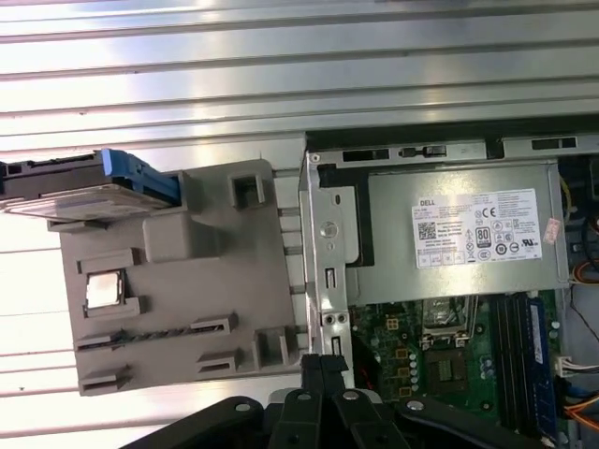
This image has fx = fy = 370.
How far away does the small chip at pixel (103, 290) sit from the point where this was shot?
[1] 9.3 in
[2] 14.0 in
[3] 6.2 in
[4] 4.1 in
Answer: [2]
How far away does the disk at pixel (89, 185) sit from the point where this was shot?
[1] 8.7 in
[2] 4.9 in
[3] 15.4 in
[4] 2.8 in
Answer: [1]
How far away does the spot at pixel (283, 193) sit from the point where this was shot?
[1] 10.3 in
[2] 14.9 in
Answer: [2]
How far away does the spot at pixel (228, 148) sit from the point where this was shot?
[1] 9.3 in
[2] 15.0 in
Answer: [2]
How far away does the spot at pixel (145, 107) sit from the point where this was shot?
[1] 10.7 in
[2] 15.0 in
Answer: [2]
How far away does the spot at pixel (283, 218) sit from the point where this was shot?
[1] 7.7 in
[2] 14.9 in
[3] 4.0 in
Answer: [2]
